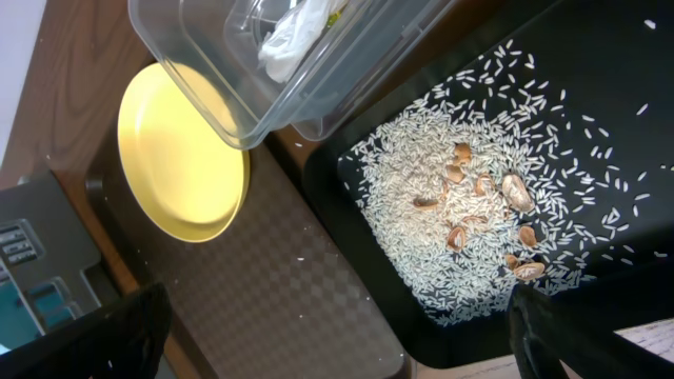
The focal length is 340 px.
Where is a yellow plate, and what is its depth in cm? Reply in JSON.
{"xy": [185, 172], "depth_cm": 37.3}
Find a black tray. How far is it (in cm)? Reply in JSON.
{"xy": [614, 73], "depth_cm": 19.3}
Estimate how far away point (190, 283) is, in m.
0.42
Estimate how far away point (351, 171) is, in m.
0.28
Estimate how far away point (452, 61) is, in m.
0.22
